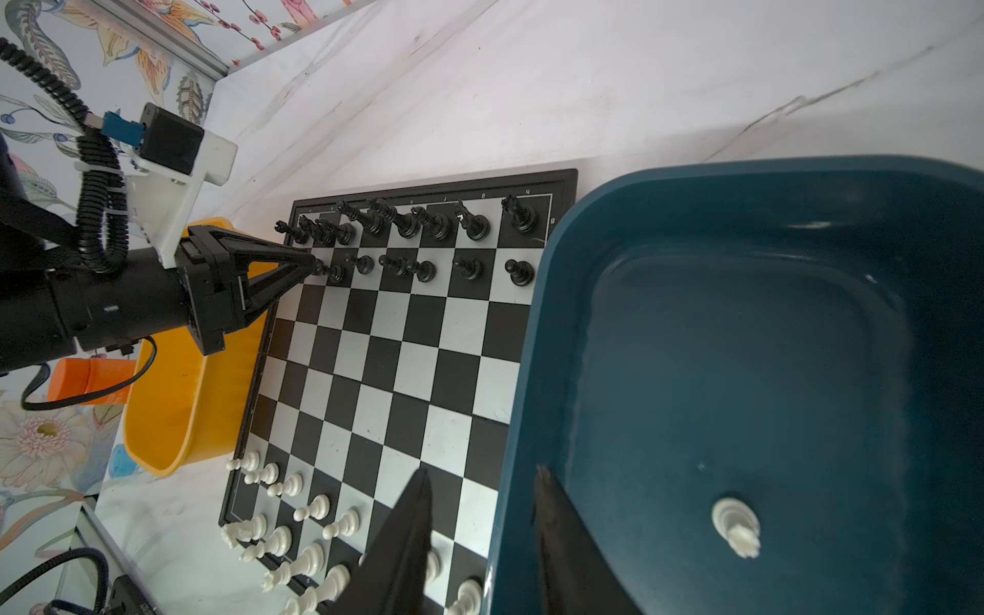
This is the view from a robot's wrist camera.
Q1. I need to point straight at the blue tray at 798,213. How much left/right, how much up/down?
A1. Right 14.1 cm and up 4.8 cm.

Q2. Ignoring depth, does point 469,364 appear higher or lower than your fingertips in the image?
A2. Higher.

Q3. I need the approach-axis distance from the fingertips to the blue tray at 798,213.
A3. Approx. 8.5 cm.

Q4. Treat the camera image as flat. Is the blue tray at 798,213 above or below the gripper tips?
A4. Above.

